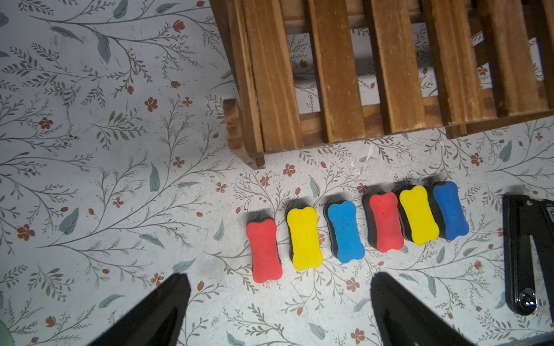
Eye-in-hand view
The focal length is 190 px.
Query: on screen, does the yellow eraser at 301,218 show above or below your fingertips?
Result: Above.
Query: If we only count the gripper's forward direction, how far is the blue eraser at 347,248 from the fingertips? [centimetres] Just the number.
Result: 11.4
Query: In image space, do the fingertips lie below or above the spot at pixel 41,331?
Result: Above.
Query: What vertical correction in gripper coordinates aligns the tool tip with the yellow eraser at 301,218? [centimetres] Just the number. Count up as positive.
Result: -6.7
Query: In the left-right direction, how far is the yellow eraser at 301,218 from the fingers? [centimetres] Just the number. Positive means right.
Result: +3.0
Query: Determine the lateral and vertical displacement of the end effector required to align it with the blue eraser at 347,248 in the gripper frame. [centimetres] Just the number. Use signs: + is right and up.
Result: (+8.8, -10.0)
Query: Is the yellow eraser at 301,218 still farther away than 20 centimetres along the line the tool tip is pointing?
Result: No.
